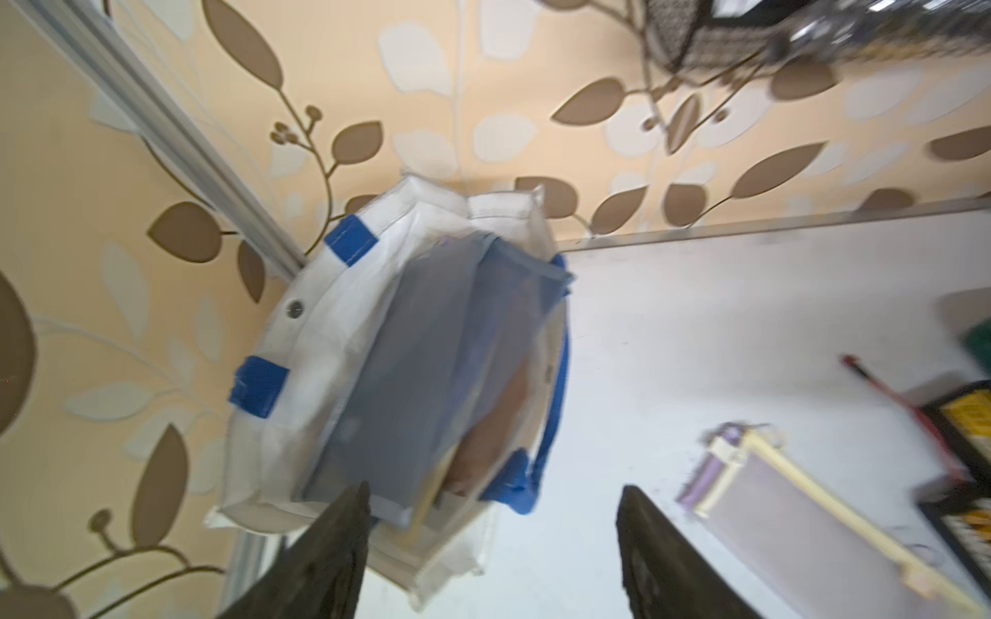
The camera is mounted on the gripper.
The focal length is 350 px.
Tell me how far the end effector's fingertips are from the white canvas bag at column 300, row 331.
[1] 0.268 m [2] 0.136 m [3] 0.527 m [4] 0.069 m
1
How far ahead of the fingertips is the grey-blue pencil pouch at column 429, row 375, measured along the gripper's pointing direction?
[1] 0.105 m [2] 0.263 m [3] 0.166 m [4] 0.066 m
3
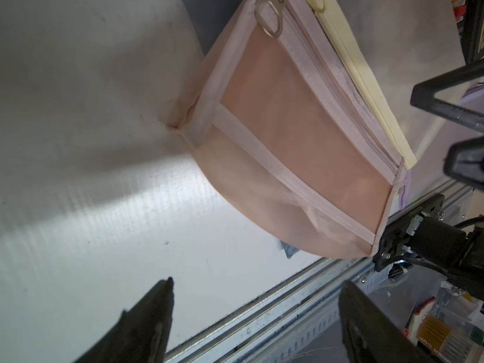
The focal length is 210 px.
Tell me how far the end effector's fingertips are from the pink pouch at column 299, row 128.
[1] 0.063 m [2] 0.107 m
2
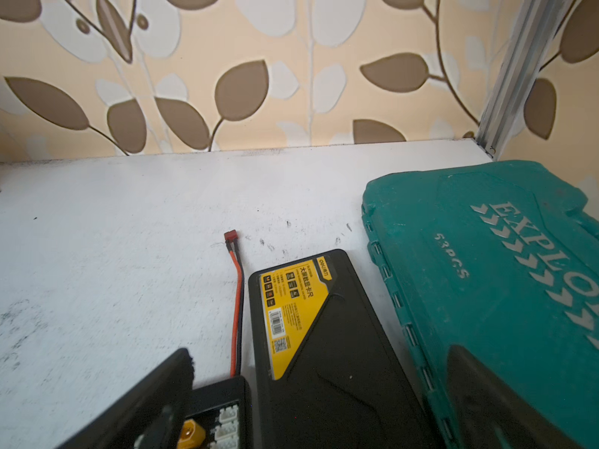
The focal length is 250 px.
Tell me how far the end effector's fingertips are from the black case at column 342, row 388.
[1] 0.042 m [2] 0.069 m
2
